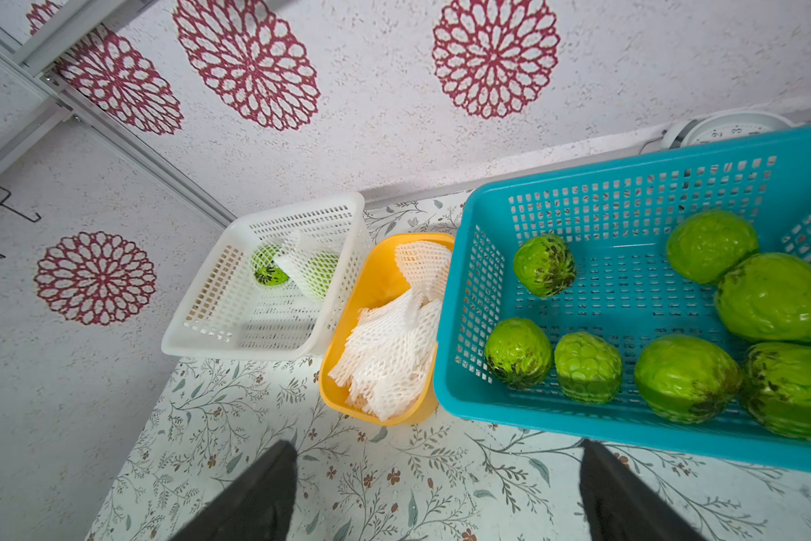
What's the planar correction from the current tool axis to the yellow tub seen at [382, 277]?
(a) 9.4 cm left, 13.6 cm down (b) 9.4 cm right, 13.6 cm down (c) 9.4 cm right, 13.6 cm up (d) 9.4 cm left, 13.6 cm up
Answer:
(a) 9.4 cm left, 13.6 cm down
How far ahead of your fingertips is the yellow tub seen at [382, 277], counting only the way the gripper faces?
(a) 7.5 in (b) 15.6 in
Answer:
(b) 15.6 in
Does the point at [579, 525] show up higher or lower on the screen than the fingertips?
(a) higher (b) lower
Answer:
(b) lower
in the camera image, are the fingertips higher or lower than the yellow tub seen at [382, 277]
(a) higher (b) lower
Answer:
(b) lower
